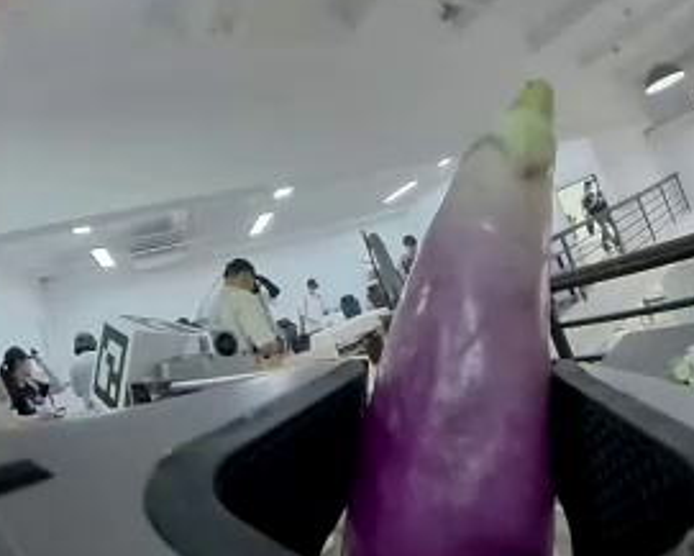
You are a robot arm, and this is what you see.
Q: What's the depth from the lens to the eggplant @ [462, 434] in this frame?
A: Around 0.08 m
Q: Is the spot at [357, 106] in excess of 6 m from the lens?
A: No
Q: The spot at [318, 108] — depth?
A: Around 3.06 m
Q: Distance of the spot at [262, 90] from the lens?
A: Around 2.86 m
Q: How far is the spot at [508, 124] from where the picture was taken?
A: Around 0.09 m
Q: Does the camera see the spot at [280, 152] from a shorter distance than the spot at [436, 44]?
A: Yes
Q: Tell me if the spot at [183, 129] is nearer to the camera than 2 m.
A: No
